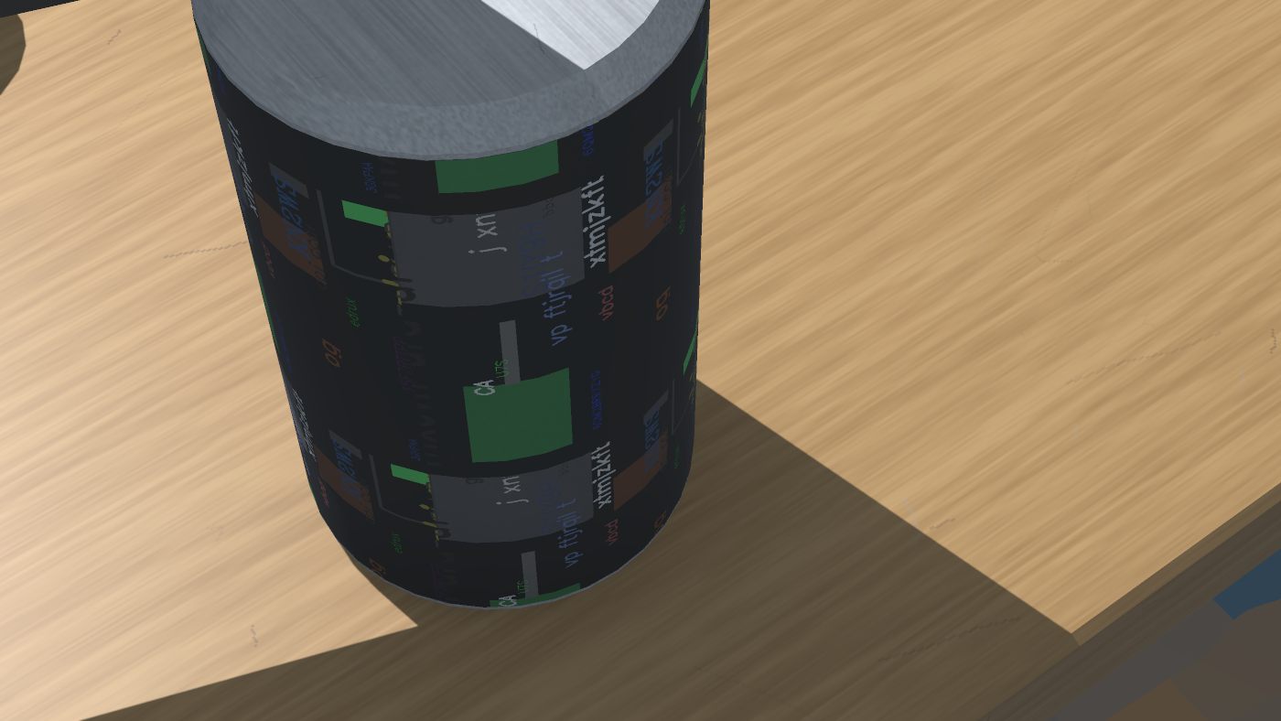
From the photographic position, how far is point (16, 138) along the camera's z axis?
0.41 meters

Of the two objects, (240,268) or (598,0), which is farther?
(240,268)

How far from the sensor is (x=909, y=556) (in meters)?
0.36

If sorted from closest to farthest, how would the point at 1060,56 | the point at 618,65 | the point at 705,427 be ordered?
the point at 618,65
the point at 705,427
the point at 1060,56

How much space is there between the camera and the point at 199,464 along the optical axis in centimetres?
36.7

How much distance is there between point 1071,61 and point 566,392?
0.542ft

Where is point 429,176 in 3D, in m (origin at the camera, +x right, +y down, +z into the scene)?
(-0.025, -0.022, 0.256)

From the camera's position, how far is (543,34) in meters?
0.26

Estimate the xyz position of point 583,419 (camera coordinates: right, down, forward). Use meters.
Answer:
(-0.008, 0.008, 0.307)

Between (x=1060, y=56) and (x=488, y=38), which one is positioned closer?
(x=488, y=38)

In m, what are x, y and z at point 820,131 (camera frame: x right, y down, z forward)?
(0.034, -0.044, 0.410)

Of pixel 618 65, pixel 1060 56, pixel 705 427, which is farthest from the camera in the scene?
pixel 1060 56

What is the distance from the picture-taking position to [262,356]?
1.247ft

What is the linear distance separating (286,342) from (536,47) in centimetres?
7.3

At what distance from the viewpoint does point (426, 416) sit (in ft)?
0.99

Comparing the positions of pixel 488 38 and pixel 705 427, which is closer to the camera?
pixel 488 38

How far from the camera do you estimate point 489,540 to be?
328 mm

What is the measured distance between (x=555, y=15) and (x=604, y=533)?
10.4cm

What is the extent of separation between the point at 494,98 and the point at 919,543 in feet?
0.45

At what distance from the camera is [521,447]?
30.8 cm

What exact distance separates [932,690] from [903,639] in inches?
0.39

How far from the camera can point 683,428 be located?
34.2 centimetres
